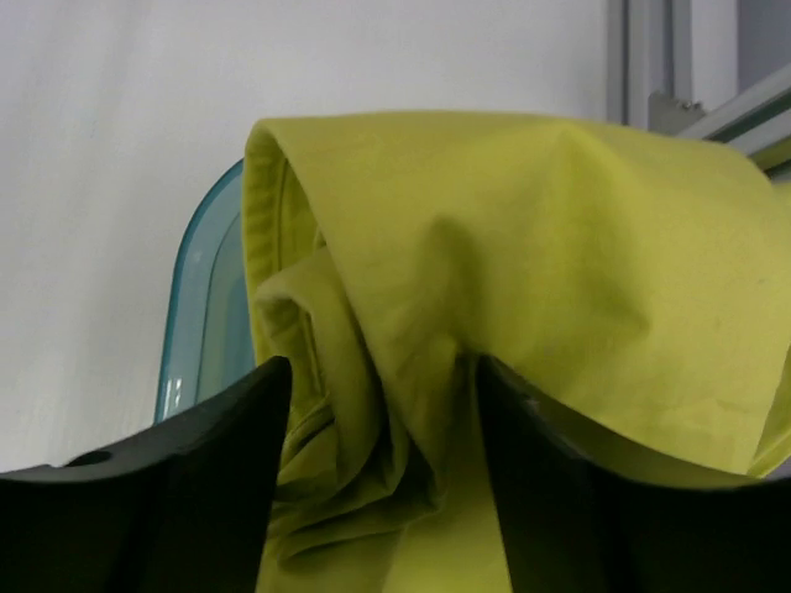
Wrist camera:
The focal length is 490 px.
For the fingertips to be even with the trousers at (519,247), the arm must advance 26 mm.
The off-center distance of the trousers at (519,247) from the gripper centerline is 41 mm to the right.
